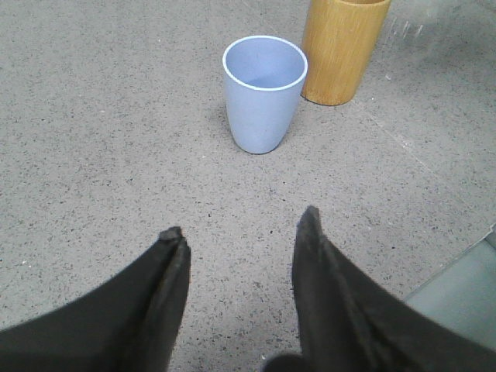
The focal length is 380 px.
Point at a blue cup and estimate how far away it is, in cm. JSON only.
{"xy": [263, 93], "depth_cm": 32.8}
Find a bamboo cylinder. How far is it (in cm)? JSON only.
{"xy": [341, 50], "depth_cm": 40.9}
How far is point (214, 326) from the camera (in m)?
0.310
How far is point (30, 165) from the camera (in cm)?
39.5
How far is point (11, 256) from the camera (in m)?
0.336
